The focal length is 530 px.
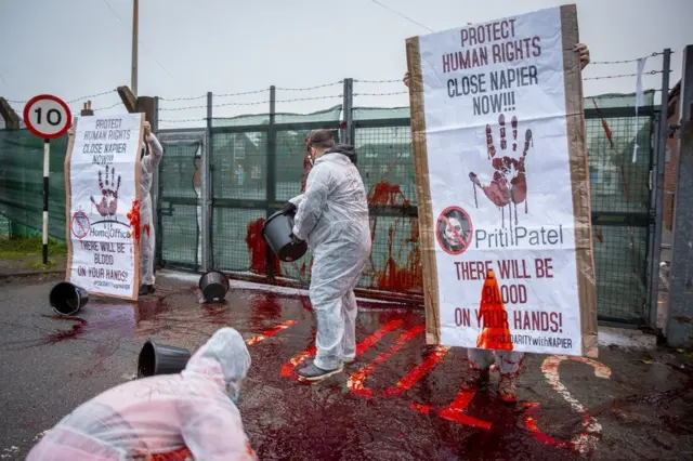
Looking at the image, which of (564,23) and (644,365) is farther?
(644,365)

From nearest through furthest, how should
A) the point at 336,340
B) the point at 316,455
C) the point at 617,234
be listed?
the point at 316,455 → the point at 336,340 → the point at 617,234

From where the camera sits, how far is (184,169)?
28.0 ft

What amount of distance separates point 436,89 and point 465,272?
131 centimetres

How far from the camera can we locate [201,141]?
27.1 ft

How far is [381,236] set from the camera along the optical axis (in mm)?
6828

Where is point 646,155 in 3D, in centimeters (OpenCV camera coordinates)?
(298, -75, 530)

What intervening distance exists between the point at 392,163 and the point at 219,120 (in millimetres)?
2973

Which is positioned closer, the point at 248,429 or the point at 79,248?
the point at 248,429

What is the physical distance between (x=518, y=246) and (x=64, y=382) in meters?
3.56

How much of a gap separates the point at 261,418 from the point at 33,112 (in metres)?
6.89

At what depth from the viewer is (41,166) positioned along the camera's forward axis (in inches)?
417

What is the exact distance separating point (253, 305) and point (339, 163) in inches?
117

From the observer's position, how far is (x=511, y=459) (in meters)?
3.09

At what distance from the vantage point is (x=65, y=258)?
31.5 ft

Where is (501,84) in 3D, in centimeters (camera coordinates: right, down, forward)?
(105, -98, 361)

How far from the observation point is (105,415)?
70.9 inches

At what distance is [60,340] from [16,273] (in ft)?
12.3

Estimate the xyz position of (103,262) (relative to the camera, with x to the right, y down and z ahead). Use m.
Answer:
(-3.10, 0.41, 6.81)

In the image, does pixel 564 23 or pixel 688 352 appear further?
pixel 688 352

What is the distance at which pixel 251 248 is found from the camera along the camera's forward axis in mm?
7910

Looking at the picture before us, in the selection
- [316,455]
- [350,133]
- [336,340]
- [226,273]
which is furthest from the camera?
[226,273]

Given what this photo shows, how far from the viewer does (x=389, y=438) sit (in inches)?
131
